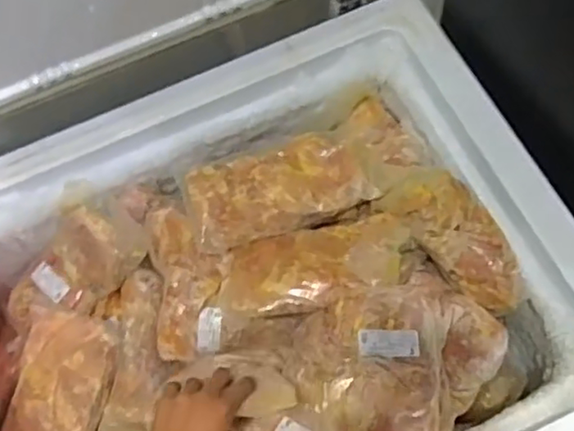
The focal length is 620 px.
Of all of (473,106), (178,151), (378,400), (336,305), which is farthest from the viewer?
(178,151)

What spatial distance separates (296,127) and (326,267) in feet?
0.82

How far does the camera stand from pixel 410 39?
2.929 ft

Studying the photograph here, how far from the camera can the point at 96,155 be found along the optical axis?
89.8 cm

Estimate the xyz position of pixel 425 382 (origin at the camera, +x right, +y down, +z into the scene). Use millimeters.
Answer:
(154, 185, 686)

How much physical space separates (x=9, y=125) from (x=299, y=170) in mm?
472

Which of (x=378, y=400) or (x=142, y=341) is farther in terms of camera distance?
(x=142, y=341)

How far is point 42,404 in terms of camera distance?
86.2 centimetres

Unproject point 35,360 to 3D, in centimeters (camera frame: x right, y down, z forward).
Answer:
(-34.9, 20.2, 87.1)

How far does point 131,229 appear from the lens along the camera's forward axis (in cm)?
92.6

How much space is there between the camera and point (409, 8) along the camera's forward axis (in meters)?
0.92

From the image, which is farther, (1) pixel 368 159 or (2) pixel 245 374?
(1) pixel 368 159

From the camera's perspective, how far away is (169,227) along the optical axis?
92.3 cm

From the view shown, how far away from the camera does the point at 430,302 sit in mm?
733

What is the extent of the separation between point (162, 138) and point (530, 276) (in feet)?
1.78

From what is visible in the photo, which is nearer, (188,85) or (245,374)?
(245,374)

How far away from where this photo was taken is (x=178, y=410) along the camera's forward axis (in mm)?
603

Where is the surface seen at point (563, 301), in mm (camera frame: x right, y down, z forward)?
(337, 104, 750)

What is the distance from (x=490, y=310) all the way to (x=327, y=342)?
210mm

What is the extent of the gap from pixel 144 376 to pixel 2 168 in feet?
1.13

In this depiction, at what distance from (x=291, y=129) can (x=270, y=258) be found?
223 millimetres

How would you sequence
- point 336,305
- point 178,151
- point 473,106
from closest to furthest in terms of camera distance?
point 336,305, point 473,106, point 178,151

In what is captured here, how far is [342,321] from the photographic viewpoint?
743 mm
